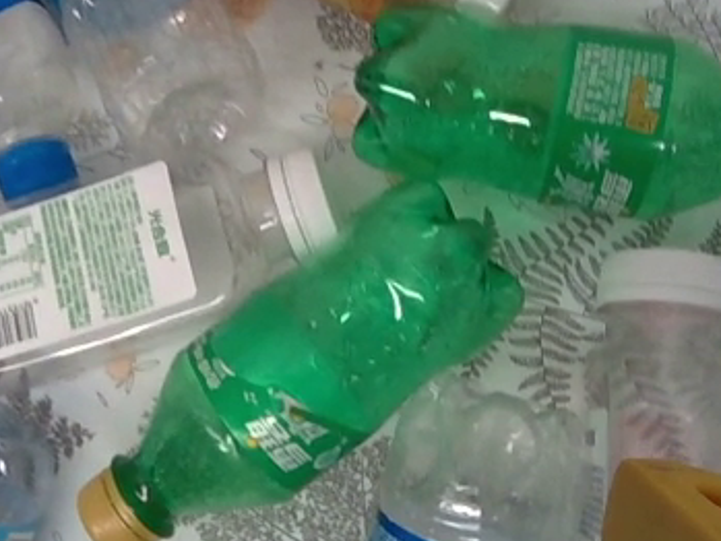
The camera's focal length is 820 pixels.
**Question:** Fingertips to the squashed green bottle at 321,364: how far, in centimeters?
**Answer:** 15.6cm.

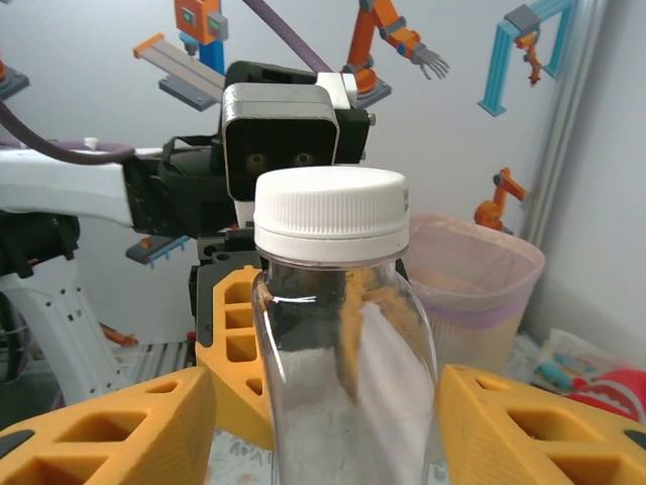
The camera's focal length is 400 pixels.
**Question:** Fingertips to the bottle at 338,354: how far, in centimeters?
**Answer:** 1.4cm.

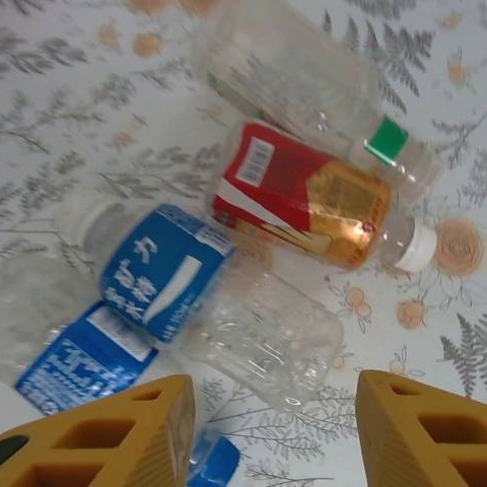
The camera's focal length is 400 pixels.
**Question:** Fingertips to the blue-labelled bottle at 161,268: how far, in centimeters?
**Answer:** 11.0cm.

